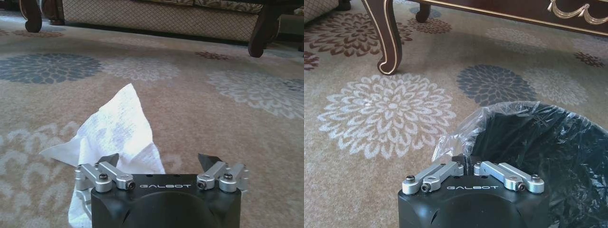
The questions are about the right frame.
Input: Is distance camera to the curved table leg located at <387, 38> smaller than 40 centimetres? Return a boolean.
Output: false
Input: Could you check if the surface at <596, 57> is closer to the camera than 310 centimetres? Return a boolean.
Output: true
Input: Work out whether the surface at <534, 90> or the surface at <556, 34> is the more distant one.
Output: the surface at <556, 34>
